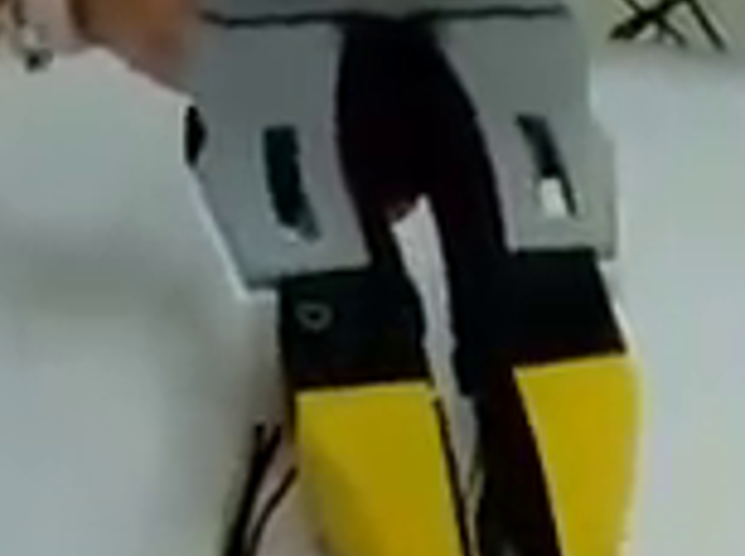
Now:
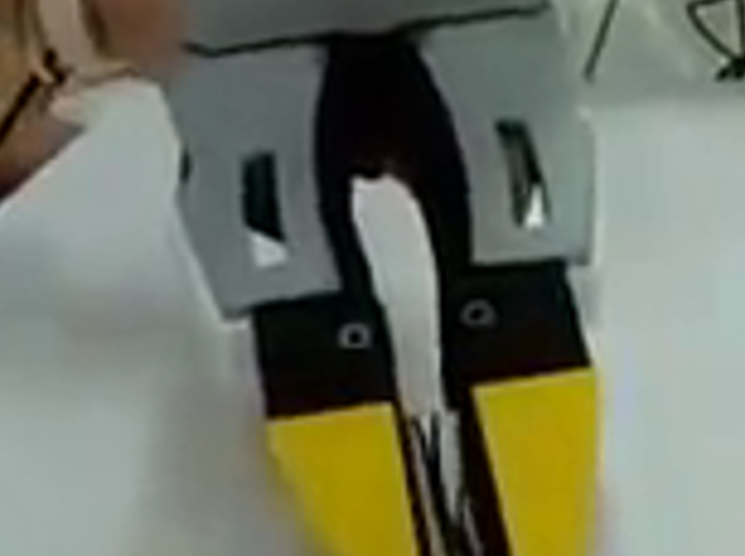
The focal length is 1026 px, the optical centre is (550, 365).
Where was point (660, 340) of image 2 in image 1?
hidden
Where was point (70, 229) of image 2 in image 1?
out of view
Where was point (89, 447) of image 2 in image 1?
out of view
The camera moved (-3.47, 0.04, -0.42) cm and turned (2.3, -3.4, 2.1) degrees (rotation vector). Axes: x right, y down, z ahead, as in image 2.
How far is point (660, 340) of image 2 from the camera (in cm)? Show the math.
Same point in image 1: hidden, so can't triangulate
Depth by eye: about 28.6 cm
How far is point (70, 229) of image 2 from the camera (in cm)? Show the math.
Same point in image 1: out of view, so can't triangulate
Depth by eye: about 37.1 cm
